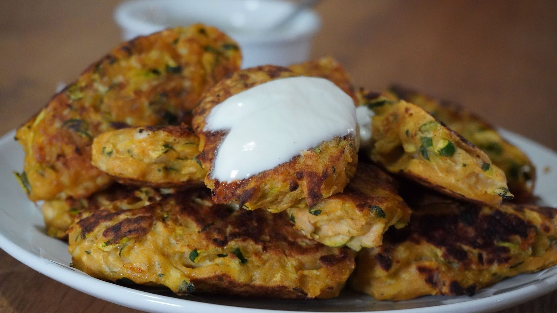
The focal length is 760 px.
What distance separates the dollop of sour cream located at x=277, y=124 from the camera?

Somewhere near 212mm.

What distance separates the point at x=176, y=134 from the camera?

Somewhere near 227mm.

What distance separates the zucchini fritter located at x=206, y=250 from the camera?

Somewhere near 215mm.

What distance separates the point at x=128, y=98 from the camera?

Somewhere near 257mm.

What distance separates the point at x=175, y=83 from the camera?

Somewhere near 264mm.

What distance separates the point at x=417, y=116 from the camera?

Somewhere near 229mm.

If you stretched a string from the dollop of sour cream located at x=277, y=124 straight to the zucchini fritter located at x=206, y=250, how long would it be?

About 41mm, straight-line.

